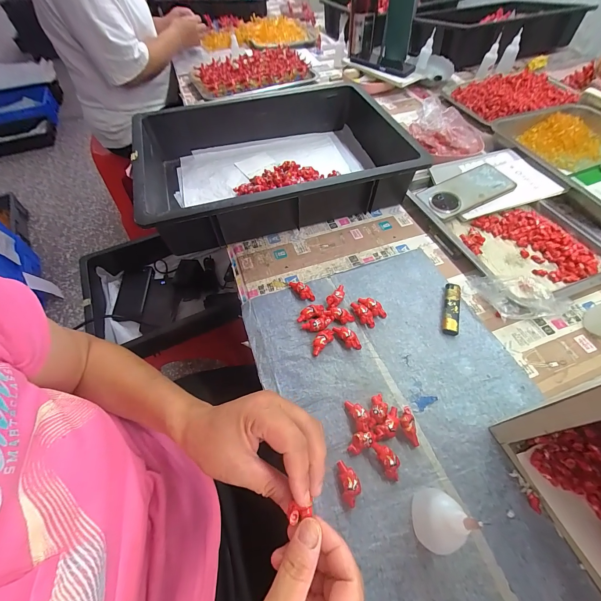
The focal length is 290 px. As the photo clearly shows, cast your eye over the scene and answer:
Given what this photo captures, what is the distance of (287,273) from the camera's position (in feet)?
1.441

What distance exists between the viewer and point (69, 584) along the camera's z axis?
7.05 inches

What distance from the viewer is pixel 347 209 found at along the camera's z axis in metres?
0.478

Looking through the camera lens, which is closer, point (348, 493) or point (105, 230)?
point (348, 493)

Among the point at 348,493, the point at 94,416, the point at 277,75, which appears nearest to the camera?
the point at 94,416

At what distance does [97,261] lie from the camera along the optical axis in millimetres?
717

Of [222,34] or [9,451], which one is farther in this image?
[222,34]

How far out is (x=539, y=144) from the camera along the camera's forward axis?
0.608 meters

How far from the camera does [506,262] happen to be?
44.1 centimetres

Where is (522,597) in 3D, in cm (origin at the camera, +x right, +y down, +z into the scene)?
(18.6, 25.0, 24.2)

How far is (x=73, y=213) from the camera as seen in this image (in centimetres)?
166.2

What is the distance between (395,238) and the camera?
1.558 feet

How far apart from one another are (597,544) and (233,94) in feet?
3.537

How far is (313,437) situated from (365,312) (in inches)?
7.80

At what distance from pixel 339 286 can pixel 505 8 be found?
1143mm

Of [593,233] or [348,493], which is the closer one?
[348,493]

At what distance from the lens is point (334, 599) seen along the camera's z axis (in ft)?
0.602

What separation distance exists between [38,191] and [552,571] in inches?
103.05

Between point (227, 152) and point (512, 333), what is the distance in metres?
0.604

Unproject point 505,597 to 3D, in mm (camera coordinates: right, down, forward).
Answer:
(171, 248, 241)

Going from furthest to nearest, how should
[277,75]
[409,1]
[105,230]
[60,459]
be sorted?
[105,230], [277,75], [409,1], [60,459]

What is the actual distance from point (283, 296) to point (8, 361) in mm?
283

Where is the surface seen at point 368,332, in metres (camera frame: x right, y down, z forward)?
(0.090, 0.042, 0.381)
